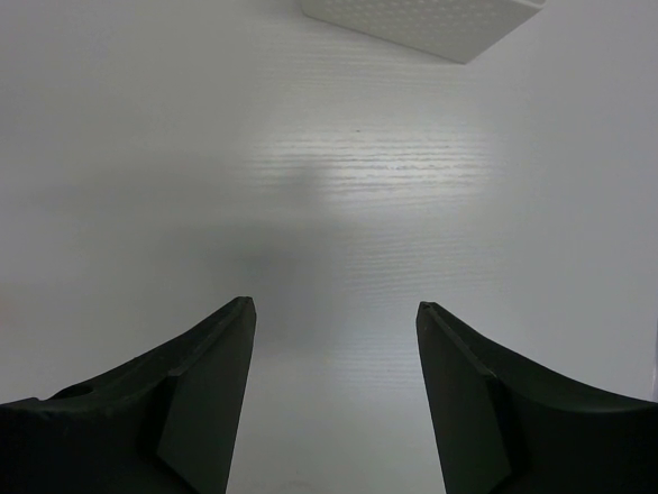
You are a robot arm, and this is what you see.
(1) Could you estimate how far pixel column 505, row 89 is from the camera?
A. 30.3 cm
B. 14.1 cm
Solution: A.
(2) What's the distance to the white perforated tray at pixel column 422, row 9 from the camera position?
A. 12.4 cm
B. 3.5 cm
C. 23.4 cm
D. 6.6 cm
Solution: C.
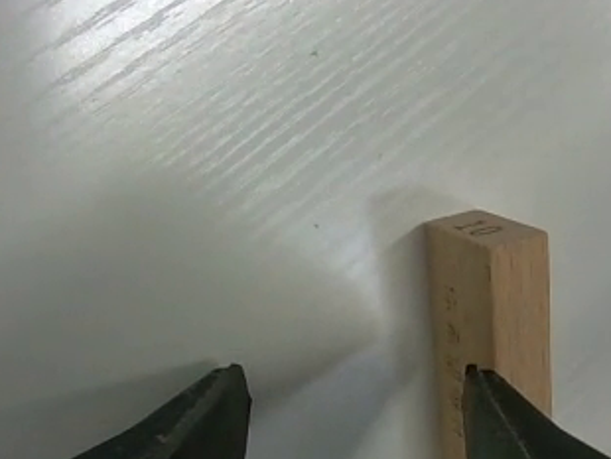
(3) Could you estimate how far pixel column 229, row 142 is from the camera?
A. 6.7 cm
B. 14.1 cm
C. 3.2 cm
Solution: B.
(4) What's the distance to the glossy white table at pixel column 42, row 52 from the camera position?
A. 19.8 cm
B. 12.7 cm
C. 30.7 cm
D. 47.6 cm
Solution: B.
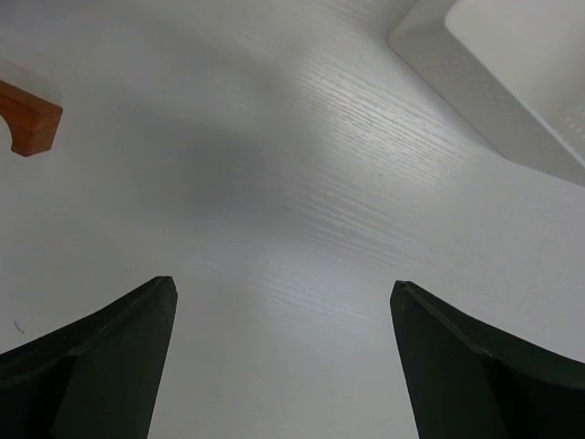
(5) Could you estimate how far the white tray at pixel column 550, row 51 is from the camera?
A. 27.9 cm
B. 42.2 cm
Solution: A.
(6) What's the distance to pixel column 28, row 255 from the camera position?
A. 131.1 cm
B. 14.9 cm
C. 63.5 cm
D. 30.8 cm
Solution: D.
